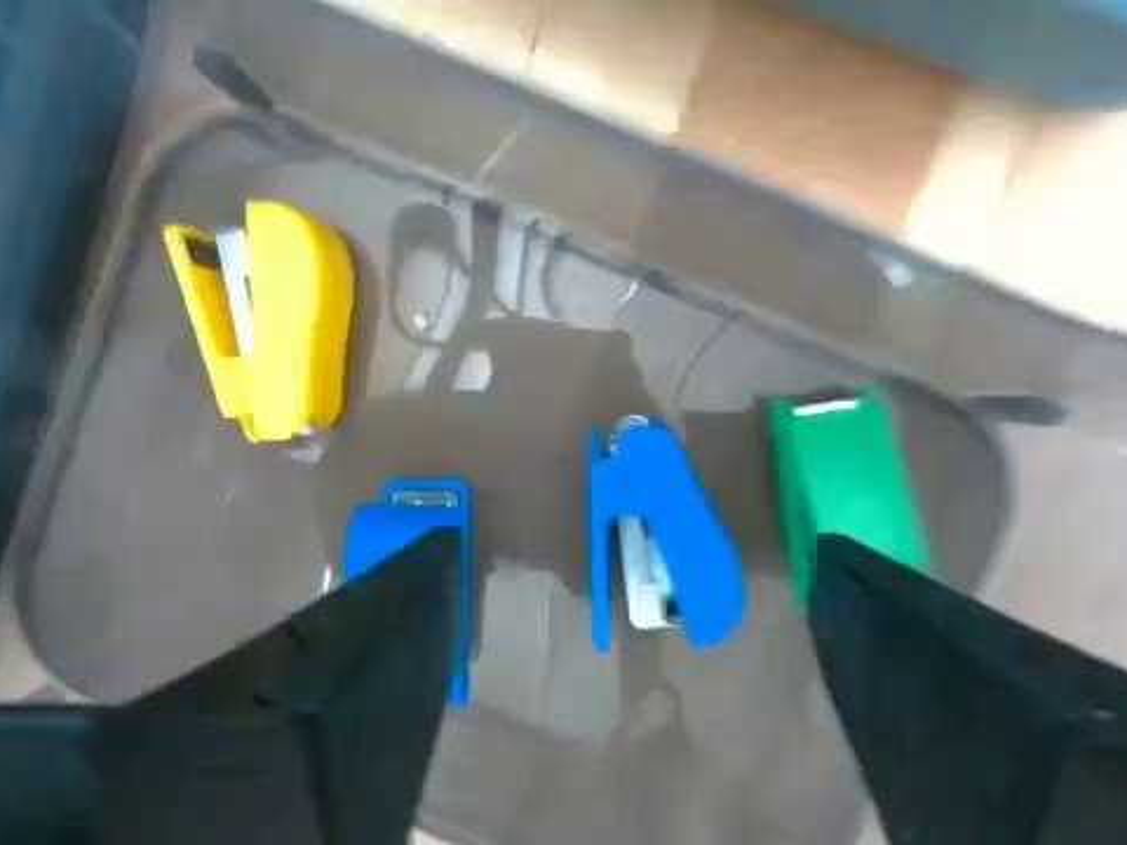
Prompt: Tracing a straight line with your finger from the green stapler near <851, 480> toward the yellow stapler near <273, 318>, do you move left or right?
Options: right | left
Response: left

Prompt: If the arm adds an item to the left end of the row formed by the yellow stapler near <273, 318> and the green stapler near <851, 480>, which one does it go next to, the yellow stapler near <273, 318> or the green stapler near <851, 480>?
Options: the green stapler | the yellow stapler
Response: the yellow stapler

